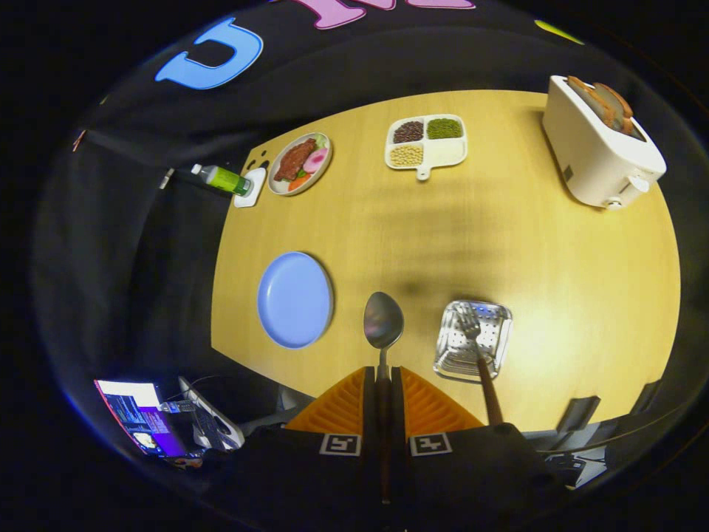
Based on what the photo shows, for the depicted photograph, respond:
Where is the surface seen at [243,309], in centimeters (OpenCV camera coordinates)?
(-29.2, 12.6, 57.5)

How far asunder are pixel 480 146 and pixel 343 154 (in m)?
0.301

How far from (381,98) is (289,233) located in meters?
0.475

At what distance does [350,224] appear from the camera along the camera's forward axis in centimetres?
44.6

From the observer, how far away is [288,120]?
25.33 inches

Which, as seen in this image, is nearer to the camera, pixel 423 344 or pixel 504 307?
pixel 504 307

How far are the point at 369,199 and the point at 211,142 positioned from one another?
795 mm

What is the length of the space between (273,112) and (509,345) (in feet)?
2.925

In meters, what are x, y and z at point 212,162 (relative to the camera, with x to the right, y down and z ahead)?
(-0.646, -0.521, 0.846)

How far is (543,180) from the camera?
263 mm

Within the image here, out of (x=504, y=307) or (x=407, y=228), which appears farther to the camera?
(x=407, y=228)

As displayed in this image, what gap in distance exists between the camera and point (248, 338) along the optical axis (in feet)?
1.788

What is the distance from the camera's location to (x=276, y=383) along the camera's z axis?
4.138ft

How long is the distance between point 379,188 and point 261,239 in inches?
13.21

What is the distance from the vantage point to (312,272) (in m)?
0.456

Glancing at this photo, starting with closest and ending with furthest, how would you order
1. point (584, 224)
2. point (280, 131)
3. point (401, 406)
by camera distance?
point (401, 406) < point (584, 224) < point (280, 131)

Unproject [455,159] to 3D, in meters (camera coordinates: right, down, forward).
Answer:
(0.163, -0.209, 0.348)

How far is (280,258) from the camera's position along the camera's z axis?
19.36 inches

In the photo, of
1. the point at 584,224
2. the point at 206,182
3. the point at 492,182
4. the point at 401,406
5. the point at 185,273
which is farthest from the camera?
the point at 185,273

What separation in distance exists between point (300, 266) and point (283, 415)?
122.3 cm

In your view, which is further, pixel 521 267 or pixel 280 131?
pixel 280 131

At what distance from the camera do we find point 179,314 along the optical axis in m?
0.849

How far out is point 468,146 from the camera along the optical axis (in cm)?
34.3
